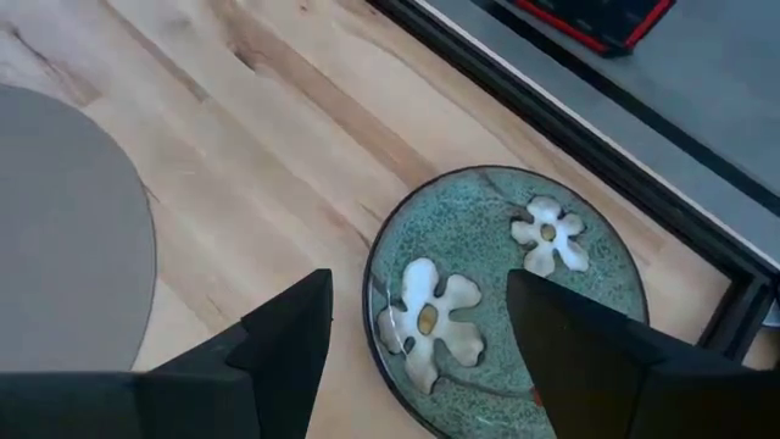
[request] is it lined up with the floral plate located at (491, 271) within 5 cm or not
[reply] no
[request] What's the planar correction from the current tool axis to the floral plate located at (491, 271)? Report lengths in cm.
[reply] right: 7.0 cm and down: 9.1 cm
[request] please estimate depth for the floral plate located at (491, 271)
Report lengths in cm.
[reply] about 30.9 cm
